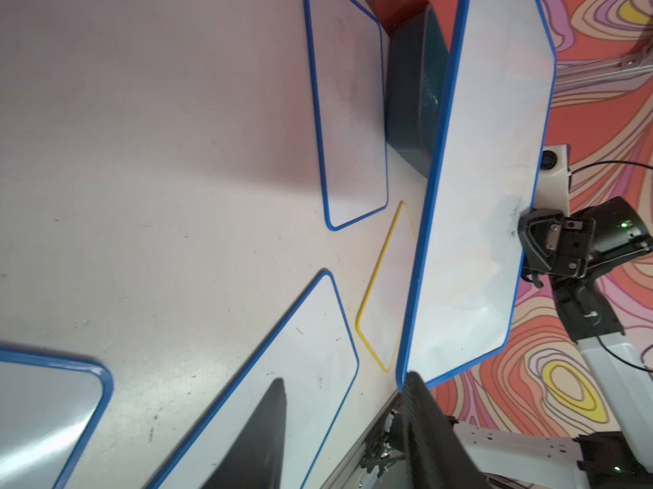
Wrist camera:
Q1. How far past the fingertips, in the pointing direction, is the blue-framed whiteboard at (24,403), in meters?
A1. 0.033 meters

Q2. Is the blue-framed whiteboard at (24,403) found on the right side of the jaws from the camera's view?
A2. No

